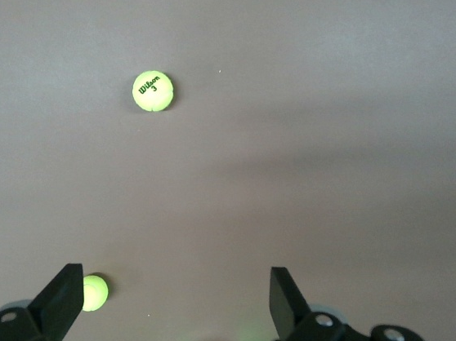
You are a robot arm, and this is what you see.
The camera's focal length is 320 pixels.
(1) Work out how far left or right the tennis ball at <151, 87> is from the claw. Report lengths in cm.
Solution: left: 6.4
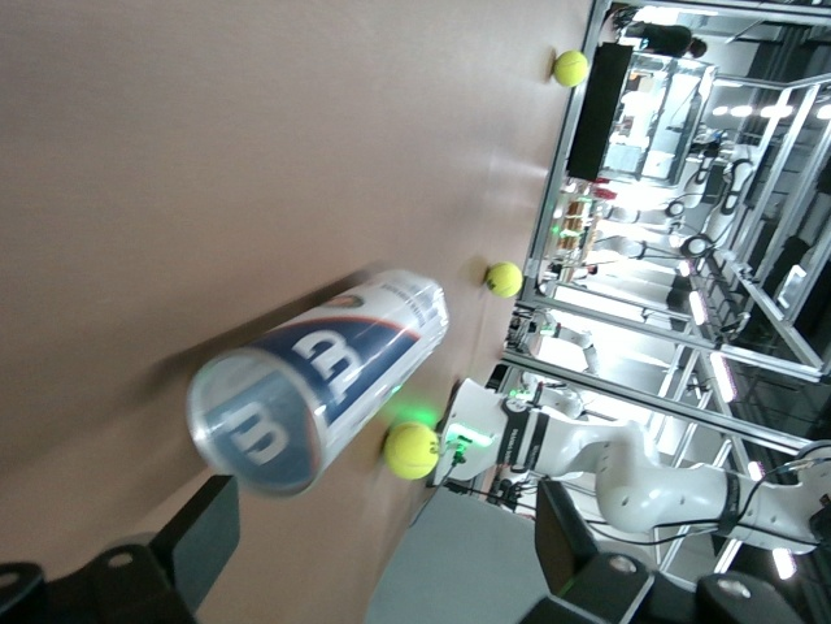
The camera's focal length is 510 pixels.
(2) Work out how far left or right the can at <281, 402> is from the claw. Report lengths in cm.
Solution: left: 5.3
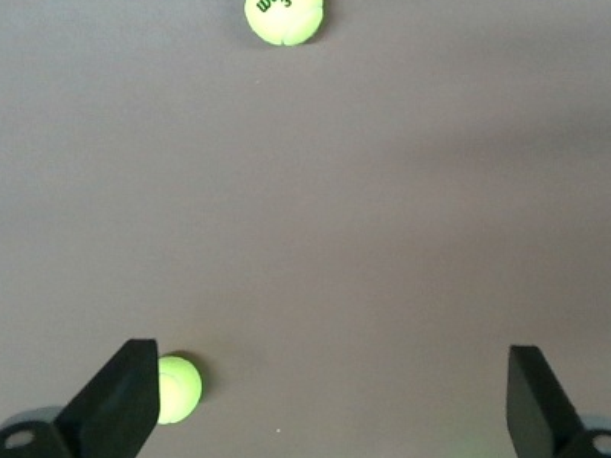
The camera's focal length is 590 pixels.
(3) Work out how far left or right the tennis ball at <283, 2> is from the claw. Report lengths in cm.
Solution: left: 6.5
